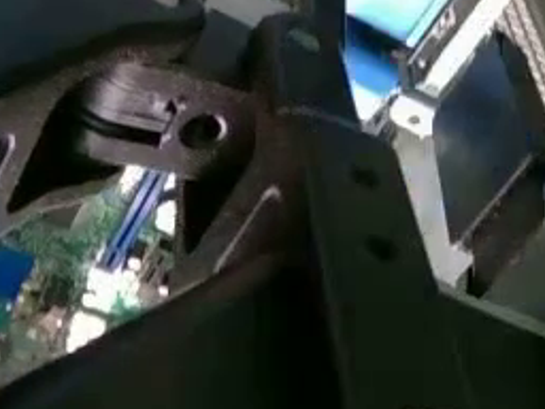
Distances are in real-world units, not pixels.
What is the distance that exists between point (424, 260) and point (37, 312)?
367 mm

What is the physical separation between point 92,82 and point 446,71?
0.106 metres

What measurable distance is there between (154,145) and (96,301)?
35.1cm

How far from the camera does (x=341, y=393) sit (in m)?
0.068

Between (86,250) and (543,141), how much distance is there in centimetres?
32.4

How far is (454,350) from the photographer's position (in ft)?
0.249

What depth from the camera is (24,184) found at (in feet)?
0.324

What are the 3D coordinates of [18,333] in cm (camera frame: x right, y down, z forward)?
(-11.8, 5.9, 41.8)

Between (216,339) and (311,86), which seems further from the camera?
(311,86)

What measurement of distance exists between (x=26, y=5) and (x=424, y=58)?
0.363 ft

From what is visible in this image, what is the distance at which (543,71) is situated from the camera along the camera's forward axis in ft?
0.797

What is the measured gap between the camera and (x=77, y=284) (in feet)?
1.440

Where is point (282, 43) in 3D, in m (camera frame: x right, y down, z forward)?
(0.001, -0.022, 0.112)

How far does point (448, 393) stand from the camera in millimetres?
72

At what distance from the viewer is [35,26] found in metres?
0.092

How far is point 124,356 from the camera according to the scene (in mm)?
71

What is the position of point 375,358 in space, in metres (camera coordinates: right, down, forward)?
(0.009, 0.013, 0.071)

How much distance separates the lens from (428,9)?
0.565 feet
